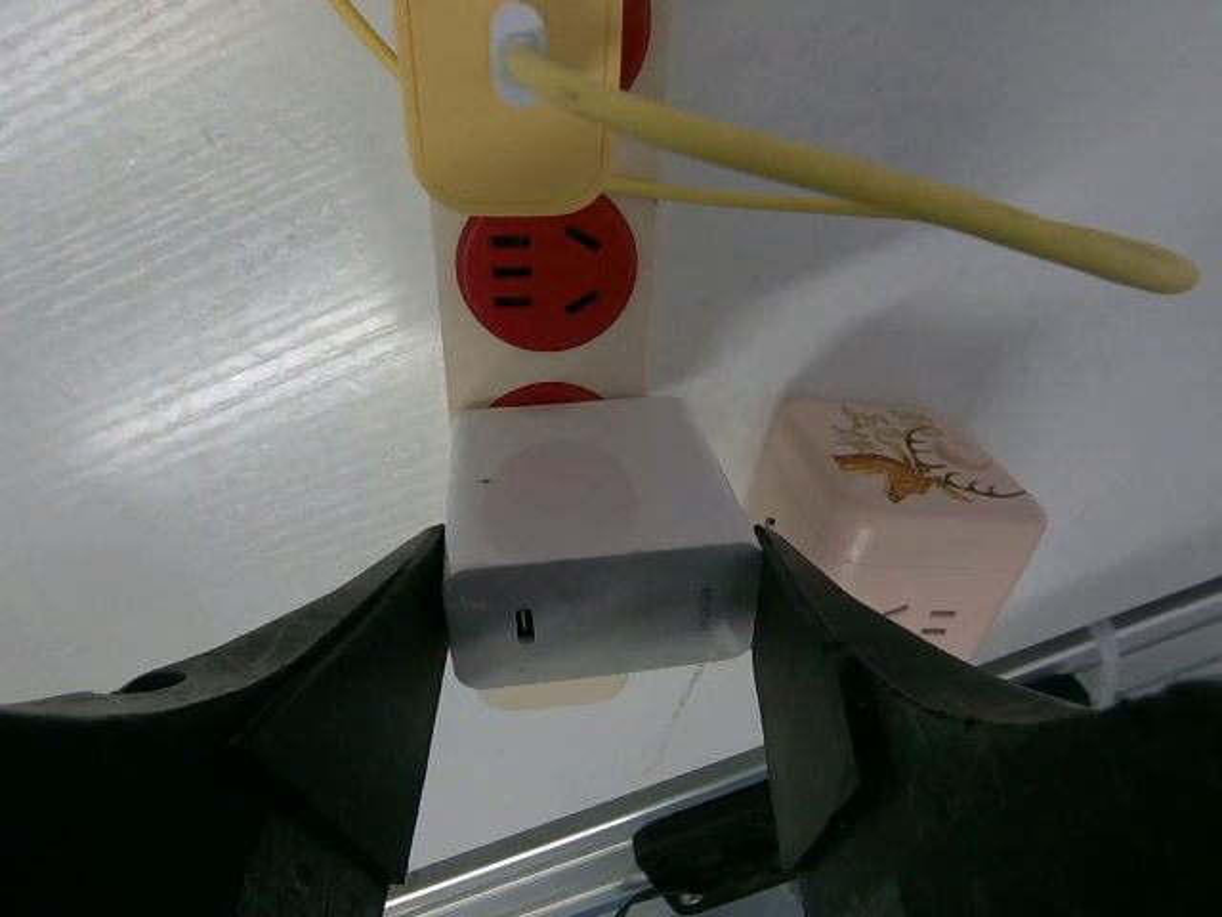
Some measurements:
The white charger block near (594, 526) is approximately 53 mm in width.
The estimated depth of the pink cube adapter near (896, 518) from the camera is 171 mm.
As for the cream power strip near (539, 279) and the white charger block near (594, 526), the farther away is the cream power strip.
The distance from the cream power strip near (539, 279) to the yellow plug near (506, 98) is 62 mm.
